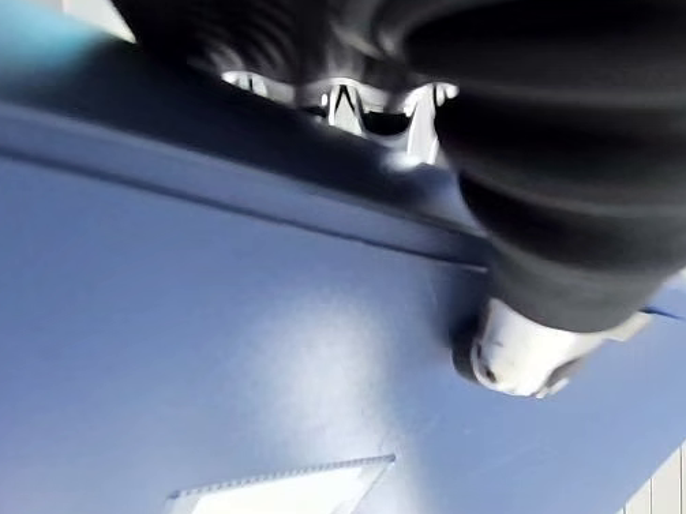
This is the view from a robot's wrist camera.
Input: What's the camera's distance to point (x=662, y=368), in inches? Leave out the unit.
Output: 5.0
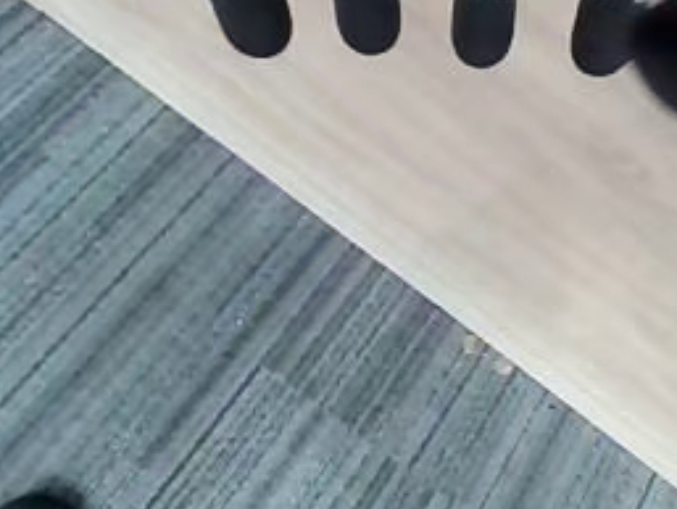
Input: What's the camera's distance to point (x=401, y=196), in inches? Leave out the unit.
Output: 21.6
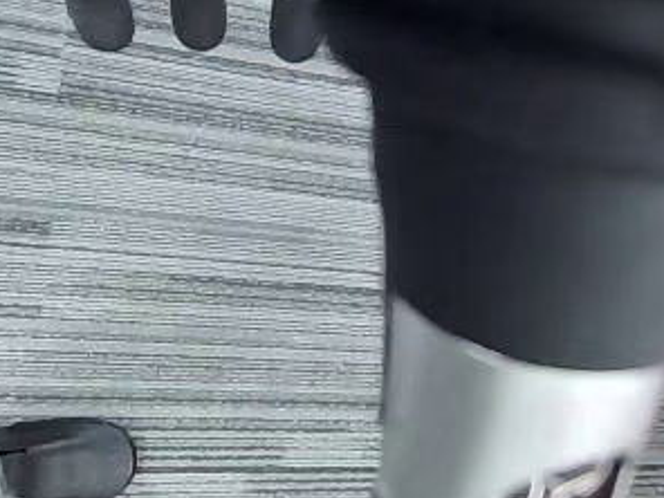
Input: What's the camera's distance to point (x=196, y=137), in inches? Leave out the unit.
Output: 22.9
